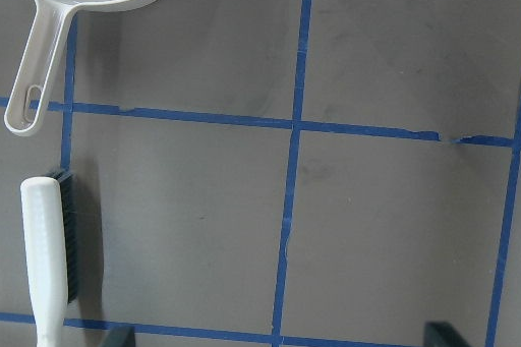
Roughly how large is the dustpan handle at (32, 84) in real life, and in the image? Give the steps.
Real size ≈ 13.1 cm
Edges: (19, 135), (55, 3)
Apparent size = sqrt((55 - 19)^2 + (135 - 3)^2) = 137 px
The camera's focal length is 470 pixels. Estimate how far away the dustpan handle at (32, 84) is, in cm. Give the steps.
Depth = focal length * real size / apparent size = 470 * 13.1 / 137 = 44.9 cm
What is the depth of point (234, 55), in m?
0.496
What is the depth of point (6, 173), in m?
0.509
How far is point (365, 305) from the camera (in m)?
0.518
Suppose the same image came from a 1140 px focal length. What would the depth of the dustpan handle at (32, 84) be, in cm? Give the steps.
Depth = focal length * real size / apparent size = 1140 * 13.1 / 137 = 109.0 cm
